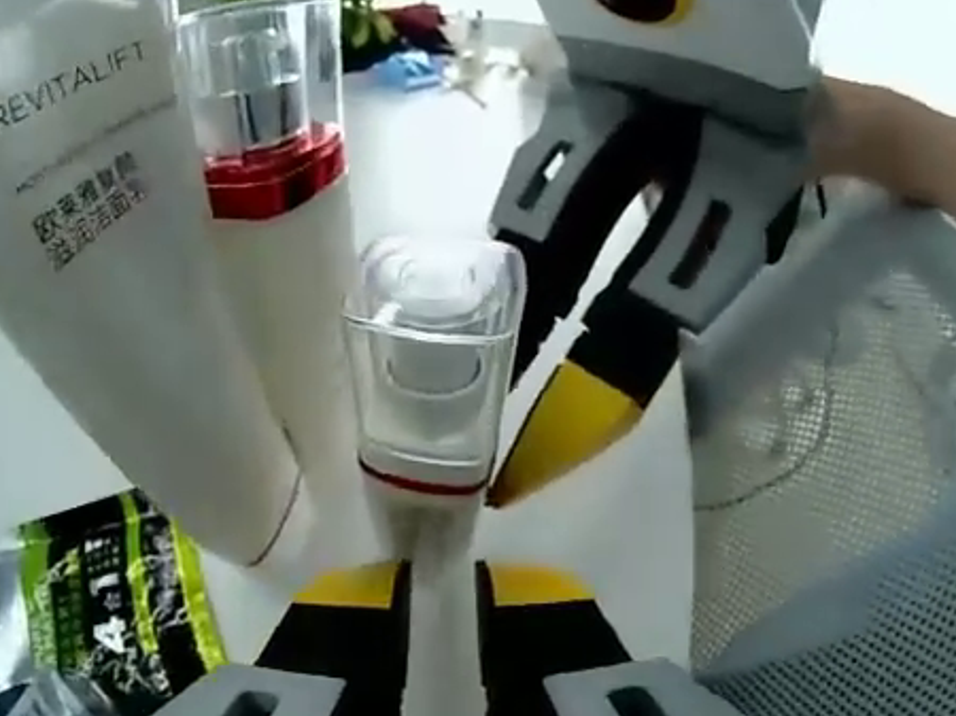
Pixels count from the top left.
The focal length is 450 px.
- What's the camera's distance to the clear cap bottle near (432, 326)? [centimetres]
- About 7.4 centimetres
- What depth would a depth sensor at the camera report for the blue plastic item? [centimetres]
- About 65.6 centimetres
